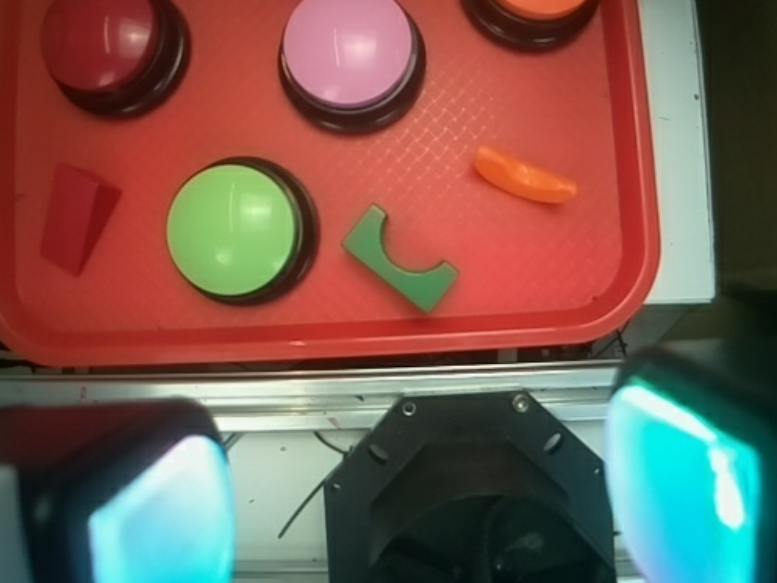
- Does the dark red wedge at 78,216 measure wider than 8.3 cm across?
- Nope.
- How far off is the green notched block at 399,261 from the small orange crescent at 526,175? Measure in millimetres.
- About 89 mm.
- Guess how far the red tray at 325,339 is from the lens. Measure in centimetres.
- About 29.5 cm.
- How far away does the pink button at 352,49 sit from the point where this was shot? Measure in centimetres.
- About 28.3 cm.
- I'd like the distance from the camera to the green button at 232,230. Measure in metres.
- About 0.276 m.
